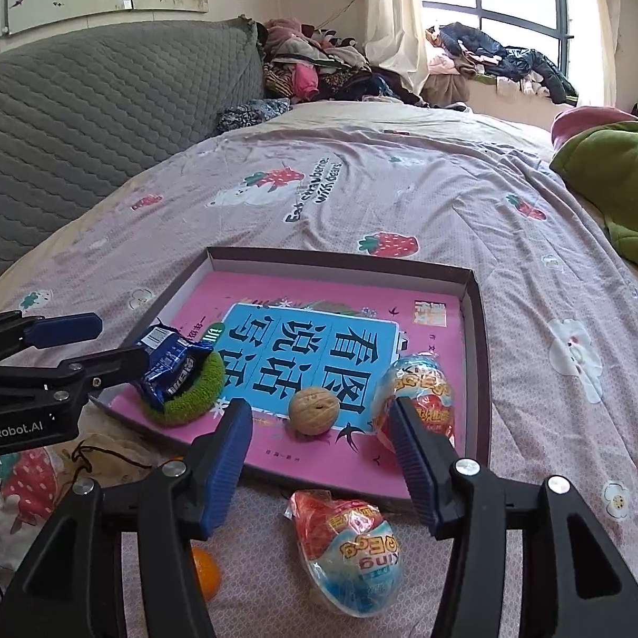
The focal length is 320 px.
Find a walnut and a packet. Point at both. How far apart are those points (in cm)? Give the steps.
Walnut: pixel (314, 410), depth: about 20.3 cm
Packet: pixel (170, 361), depth: about 22.3 cm
Offset across the image: about 11.2 cm
Depth offset = 22.3 - 20.3 = 2.0 cm
Total distance = sqrt(offset across the image^2 + depth offset^2) = sqrt(11.2^2 + 2.0^2) = 11.4 cm
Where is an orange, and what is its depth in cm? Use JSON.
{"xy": [204, 572], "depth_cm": 12.9}
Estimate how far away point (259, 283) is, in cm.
34.8
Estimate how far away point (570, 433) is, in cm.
18.5
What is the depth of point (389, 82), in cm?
164.1
